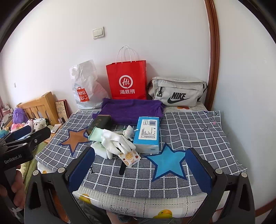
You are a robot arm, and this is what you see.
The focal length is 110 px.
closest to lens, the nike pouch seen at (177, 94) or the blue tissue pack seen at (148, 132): blue tissue pack
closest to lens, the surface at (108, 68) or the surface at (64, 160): surface at (64, 160)
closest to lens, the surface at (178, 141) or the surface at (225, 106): surface at (178, 141)
